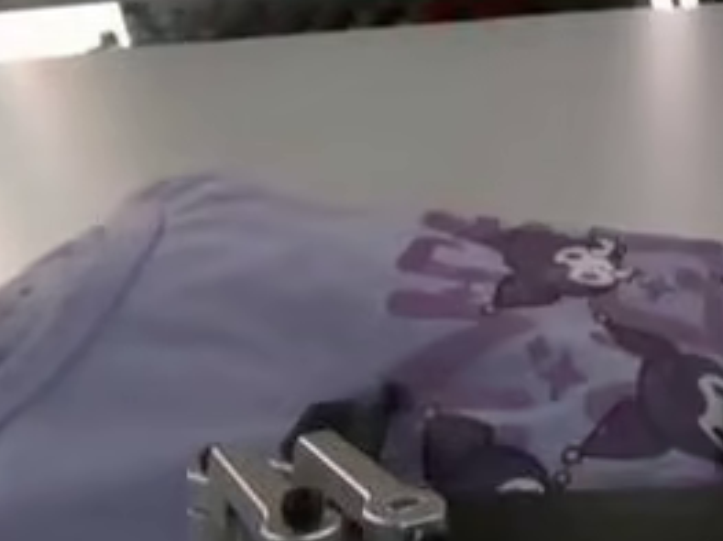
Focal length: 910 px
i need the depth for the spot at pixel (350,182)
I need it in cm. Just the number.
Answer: 40.3
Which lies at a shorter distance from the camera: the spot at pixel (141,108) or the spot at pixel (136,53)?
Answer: spot at pixel (141,108)
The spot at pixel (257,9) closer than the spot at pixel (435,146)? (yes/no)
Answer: No.
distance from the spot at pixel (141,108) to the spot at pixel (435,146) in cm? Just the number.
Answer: 19.8
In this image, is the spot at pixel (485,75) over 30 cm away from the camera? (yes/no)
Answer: Yes.
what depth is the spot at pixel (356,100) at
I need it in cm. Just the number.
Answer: 47.4
